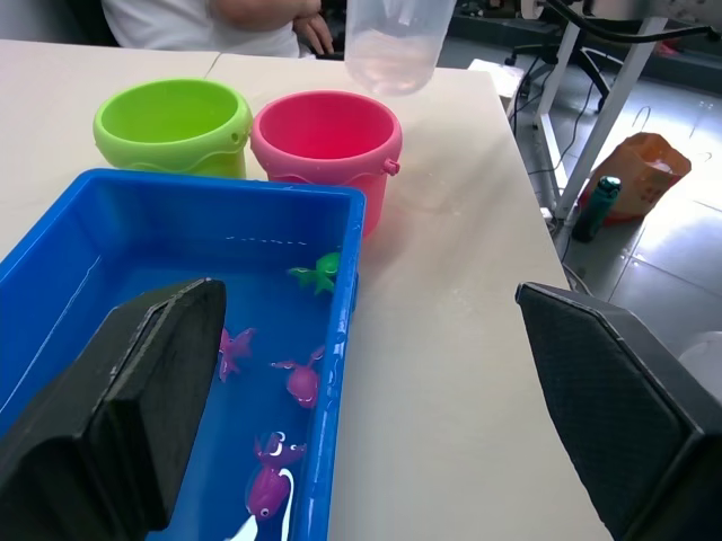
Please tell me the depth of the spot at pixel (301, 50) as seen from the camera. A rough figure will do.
approx. 0.96 meters

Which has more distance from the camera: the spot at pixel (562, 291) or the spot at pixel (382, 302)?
the spot at pixel (382, 302)

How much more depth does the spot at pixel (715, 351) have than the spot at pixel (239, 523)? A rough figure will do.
approx. 0.18 meters

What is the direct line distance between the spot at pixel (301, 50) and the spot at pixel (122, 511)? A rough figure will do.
approx. 1.04 meters

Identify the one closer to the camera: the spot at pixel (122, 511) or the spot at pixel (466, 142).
the spot at pixel (122, 511)

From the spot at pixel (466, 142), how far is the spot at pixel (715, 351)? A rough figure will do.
approx. 0.33 meters

